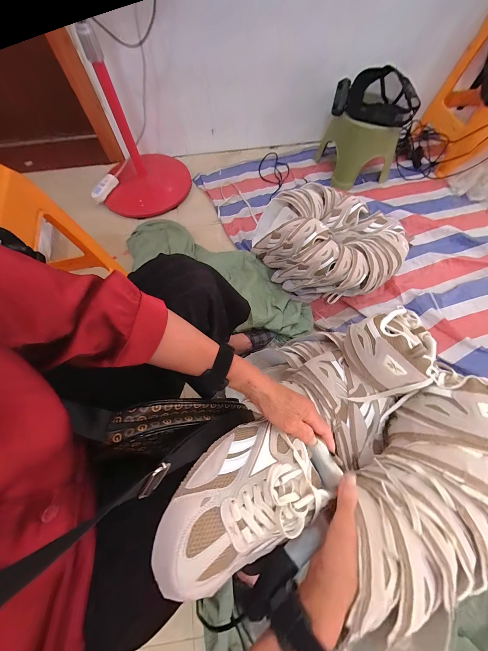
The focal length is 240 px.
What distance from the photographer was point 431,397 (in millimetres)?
370

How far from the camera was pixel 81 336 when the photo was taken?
0.848 ft

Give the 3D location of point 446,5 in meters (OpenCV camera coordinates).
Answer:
(0.750, -1.182, 0.897)

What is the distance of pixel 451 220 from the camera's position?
3.335 ft

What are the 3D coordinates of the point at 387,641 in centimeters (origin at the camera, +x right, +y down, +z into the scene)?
(15.2, 33.5, 25.8)

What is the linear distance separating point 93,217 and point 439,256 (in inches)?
59.20

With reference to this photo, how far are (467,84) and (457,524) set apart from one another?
1.786m

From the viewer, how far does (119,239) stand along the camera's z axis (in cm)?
111.6

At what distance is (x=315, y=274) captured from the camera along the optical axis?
76.8 cm

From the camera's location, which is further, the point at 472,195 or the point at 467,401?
the point at 472,195

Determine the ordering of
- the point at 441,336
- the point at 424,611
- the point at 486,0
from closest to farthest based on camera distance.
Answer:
the point at 424,611 < the point at 441,336 < the point at 486,0

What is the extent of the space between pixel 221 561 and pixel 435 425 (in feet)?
1.124

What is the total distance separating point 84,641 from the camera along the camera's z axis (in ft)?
0.780

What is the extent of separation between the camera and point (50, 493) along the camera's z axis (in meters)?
0.197

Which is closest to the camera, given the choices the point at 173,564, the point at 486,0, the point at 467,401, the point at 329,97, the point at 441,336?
the point at 173,564

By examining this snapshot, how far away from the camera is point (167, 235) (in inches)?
43.47

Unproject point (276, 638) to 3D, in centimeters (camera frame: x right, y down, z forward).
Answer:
(3.1, 29.8, 23.0)

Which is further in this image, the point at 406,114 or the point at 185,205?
the point at 185,205

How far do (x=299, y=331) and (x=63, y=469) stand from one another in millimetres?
682

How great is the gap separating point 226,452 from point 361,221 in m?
0.875

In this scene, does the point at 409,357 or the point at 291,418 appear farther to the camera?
the point at 409,357

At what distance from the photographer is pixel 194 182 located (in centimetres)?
131.1

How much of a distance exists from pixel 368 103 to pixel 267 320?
93.4 cm
